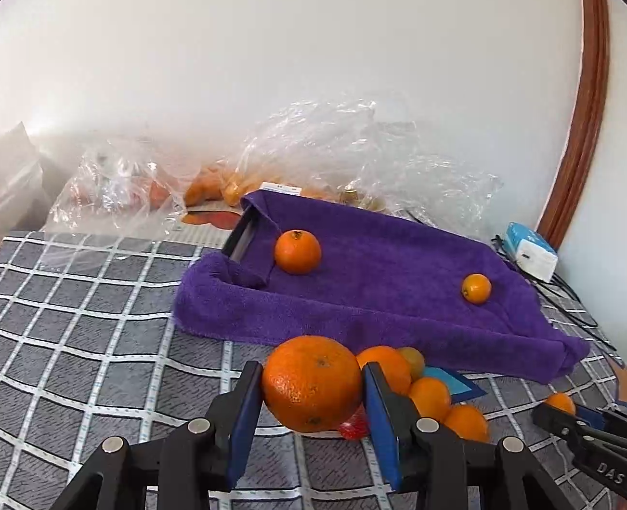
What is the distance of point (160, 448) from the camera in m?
0.061

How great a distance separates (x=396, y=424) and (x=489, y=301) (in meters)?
0.288

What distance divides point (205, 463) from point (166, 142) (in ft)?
1.629

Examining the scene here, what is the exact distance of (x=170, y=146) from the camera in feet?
1.427

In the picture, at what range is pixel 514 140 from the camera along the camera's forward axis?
19.00 inches

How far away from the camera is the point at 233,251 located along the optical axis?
0.840 ft

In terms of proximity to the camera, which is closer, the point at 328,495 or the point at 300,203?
the point at 328,495

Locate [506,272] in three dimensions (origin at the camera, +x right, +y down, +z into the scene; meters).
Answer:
(0.245, 0.014, 0.318)

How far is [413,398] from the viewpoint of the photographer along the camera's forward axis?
15.0 centimetres

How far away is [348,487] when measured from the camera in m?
0.115

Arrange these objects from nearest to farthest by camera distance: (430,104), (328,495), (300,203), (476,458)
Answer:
(476,458) → (328,495) → (300,203) → (430,104)

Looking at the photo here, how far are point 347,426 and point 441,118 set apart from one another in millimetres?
516

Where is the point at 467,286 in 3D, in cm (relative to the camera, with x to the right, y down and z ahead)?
(16.7, 3.0, 28.9)

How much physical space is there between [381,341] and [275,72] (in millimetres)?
424

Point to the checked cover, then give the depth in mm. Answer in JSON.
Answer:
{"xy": [76, 325], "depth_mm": 161}

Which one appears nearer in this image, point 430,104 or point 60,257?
point 60,257

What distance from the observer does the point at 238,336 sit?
18.9cm

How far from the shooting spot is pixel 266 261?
27.0 centimetres
